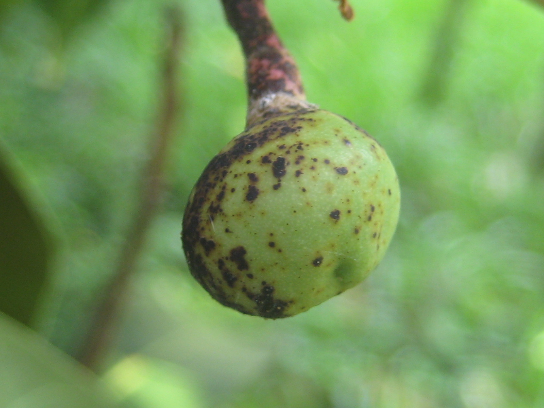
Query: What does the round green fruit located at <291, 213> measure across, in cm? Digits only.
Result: 2.2
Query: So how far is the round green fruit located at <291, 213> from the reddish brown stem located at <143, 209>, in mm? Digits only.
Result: 85
